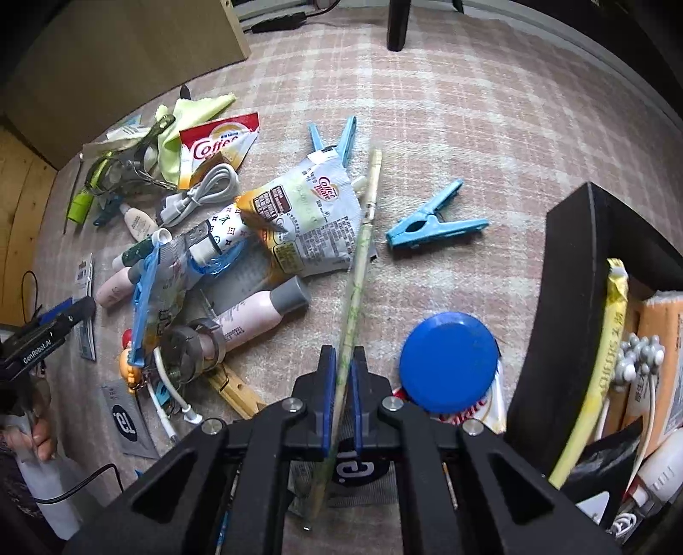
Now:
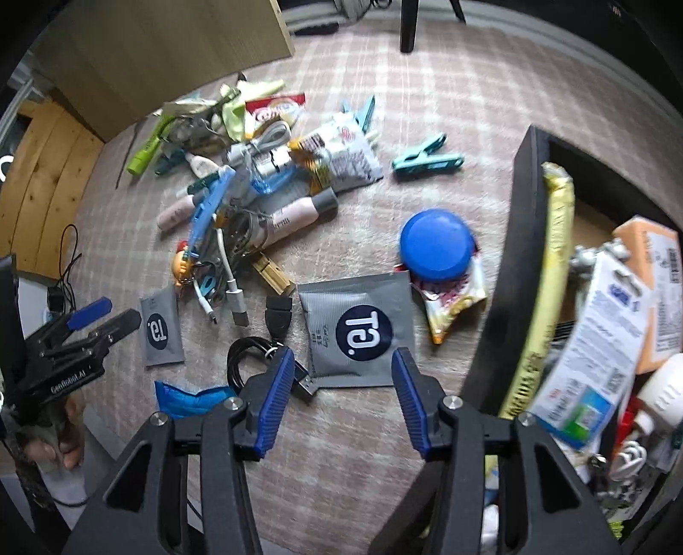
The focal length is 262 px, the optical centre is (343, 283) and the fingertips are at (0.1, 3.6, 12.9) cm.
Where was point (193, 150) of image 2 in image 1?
[127, 198]
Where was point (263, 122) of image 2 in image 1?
[204, 161]
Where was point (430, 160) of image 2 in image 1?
[443, 229]
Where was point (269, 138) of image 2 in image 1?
[211, 188]
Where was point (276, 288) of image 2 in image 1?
[242, 413]
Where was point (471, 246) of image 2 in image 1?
[494, 362]
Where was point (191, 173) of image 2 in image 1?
[128, 231]
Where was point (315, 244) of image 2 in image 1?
[283, 354]
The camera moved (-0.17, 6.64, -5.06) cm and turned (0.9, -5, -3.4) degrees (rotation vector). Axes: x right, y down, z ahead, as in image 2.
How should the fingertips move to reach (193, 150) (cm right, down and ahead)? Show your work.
Same point in image 1: (127, 198)
Lens distortion: too large to triangulate
Depth: about 22.3 cm
Right of the camera: about -16.4 cm
Down from the camera: about -14.4 cm
Offset = (right, down, depth) - fingertips = (-16.4, -14.4, 22.3) - (0.1, 3.6, 12.9) = (-16.5, -18.0, 9.4) cm
Would the fingertips close on that exact spot? no
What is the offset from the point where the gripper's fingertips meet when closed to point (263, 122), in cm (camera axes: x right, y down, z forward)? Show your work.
Same point in image 1: (204, 161)
Lens distortion: too large to triangulate
Depth: about 20.5 cm
Right of the camera: about -7.5 cm
Down from the camera: about -15.2 cm
Offset = (right, down, depth) - fingertips = (-7.5, -15.2, 20.5) - (0.1, 3.6, 12.9) = (-7.6, -18.8, 7.6) cm
Would the fingertips close on that exact spot? no
